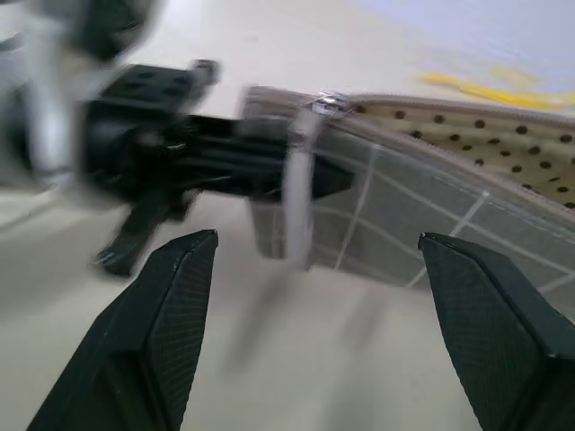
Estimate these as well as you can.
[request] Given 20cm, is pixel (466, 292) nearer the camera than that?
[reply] yes
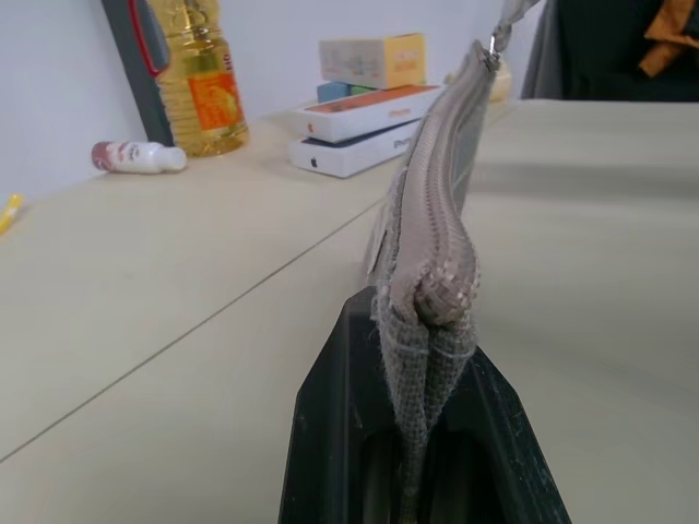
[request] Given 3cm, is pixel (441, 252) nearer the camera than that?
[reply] no
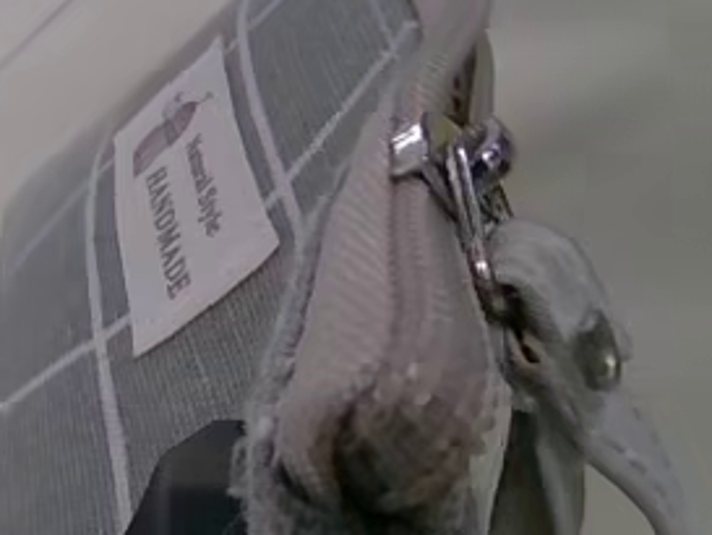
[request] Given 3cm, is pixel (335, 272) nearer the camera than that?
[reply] no
